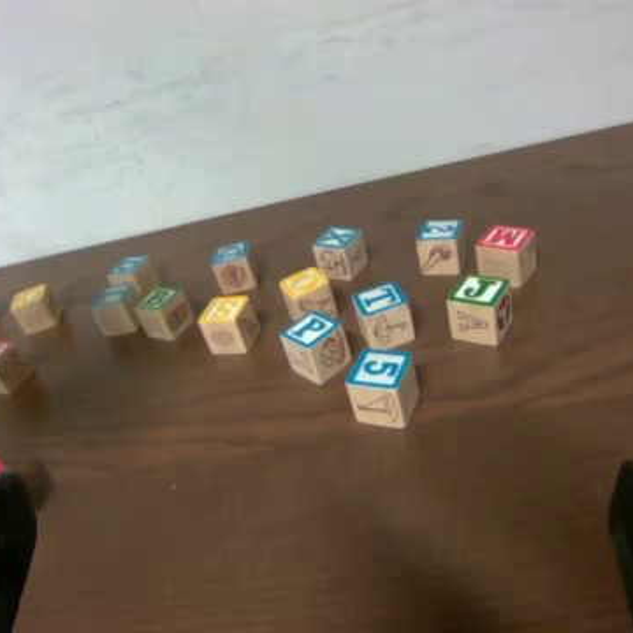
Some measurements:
Treating the image as a 2D array with row 0 at the bottom, is the red-rimmed cube at (505, 247) in a lower-numbered row than the block at (380, 378)?
Answer: No
Would lifting the red-rimmed cube at (505, 247) straight up in the picture leave it on the right side of the image?
Answer: Yes
If the arm slides the block at (380, 378) to the right in the image, does that move it toward or away from the red-rimmed cube at (505, 247)?
Answer: Toward
A curtain is raised over the photo from its bottom edge. Which of the red-rimmed cube at (505, 247) or the block at (380, 378) gets covered first?
Answer: The block
